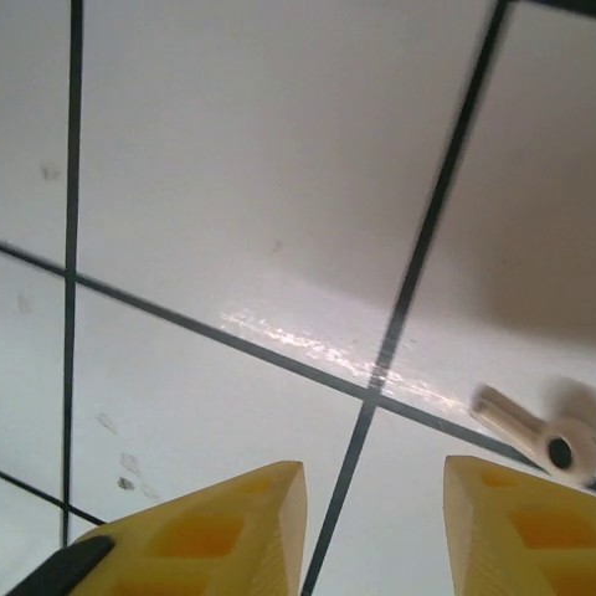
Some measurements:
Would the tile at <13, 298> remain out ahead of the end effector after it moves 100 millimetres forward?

No.

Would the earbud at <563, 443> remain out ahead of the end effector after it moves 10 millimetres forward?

Yes.

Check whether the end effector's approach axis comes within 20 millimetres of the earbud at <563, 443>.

No.

